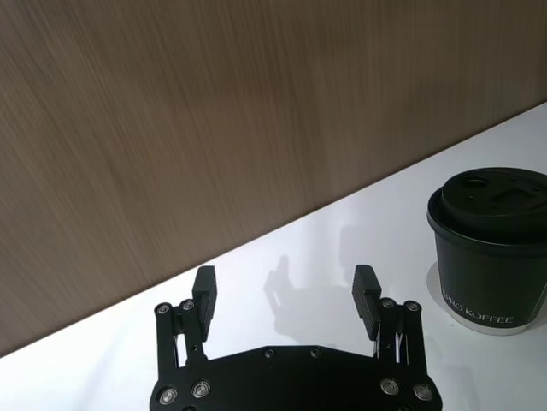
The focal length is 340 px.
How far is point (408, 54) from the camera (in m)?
0.433
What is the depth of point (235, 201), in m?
0.399
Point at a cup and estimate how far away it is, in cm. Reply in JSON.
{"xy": [491, 248], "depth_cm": 19.8}
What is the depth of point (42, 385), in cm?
30.0
